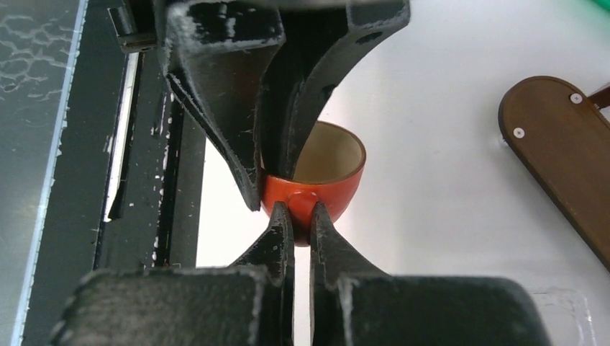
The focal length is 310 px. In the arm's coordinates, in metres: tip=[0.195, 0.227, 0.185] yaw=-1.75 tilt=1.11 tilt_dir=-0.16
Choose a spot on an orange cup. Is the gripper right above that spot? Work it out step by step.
Orange cup: at (324, 183)
Where the gripper would land: (309, 226)
Error right in the image ≈ 0.010 m
Error up in the image ≈ 0.009 m
Image right, in the arm's axes = (cos(yaw), sin(yaw)) = (cos(-1.75), sin(-1.75)) = (-0.178, -0.984)
Image up, in the arm's axes = (-sin(yaw), cos(yaw)) = (0.984, -0.178)
Move = error right × image right + error up × image up = 0.010 × (-0.178, -0.984) + 0.009 × (0.984, -0.178) = (0.007, -0.011) m
New position = tip + move = (0.195, 0.227) + (0.007, -0.011) = (0.202, 0.216) m
Length of the move = √(0.007² + (-0.011)²) = 0.013 m
Lined up (within 0.02 m)? 0.013 < 0.02, so yes
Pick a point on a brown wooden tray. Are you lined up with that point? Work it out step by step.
Brown wooden tray: at (553, 124)
Where the gripper would land: (309, 226)
Error right in the image ≈ 0.256 m
Error up in the image ≈ 0.104 m
Image right, in the arm's axes = (cos(yaw), sin(yaw)) = (cos(-1.75), sin(-1.75)) = (-0.178, -0.984)
Image up, in the arm's axes = (-sin(yaw), cos(yaw)) = (0.984, -0.178)
Move = error right × image right + error up × image up = 0.256 × (-0.178, -0.984) + 0.104 × (0.984, -0.178) = (0.057, -0.270) m
New position = tip + move = (0.195, 0.227) + (0.057, -0.270) = (0.252, -0.043) m
Length of the move = √(0.057² + (-0.270)²) = 0.276 m
Lined up (within 0.02 m)? 0.276 ≥ 0.02, so no
